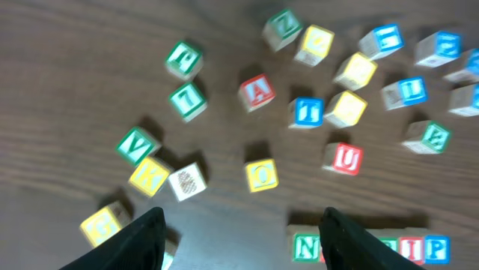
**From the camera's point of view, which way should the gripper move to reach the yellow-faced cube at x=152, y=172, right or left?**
left

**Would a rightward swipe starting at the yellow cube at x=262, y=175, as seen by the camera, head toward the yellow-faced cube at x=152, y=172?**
no

